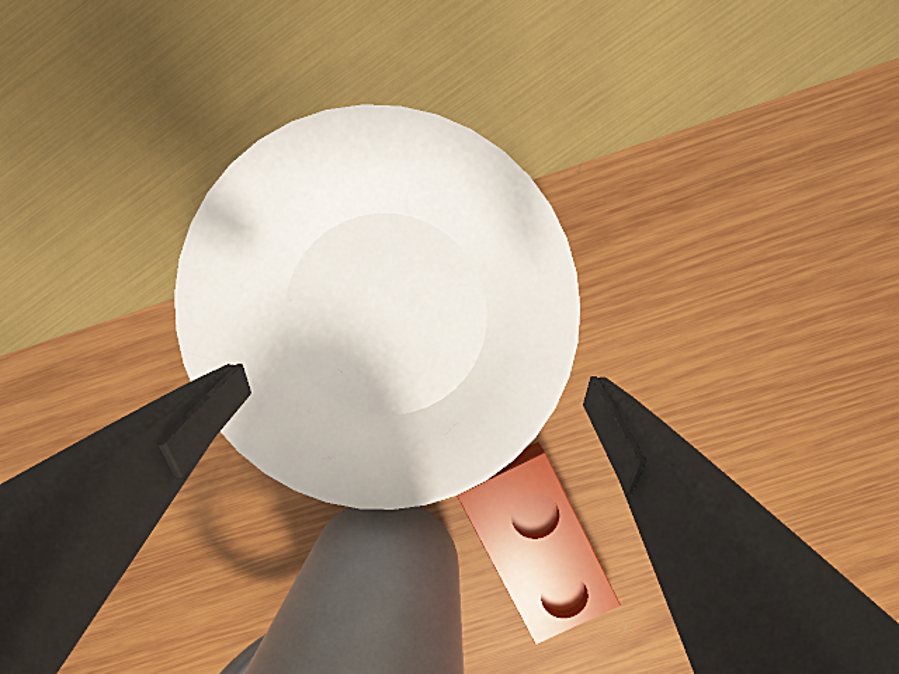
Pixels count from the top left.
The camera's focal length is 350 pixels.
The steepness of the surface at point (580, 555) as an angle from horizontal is 0°.
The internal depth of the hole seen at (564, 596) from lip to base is 4 millimetres.
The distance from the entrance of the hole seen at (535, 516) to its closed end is 3 millimetres.
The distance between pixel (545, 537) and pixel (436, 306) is 117 millimetres.
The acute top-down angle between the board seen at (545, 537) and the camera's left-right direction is 63°.
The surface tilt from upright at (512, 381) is 60°.
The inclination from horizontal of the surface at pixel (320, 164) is 30°.
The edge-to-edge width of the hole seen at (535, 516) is 22 millimetres.
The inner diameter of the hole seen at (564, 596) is 22 millimetres.
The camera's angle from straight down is 6°.
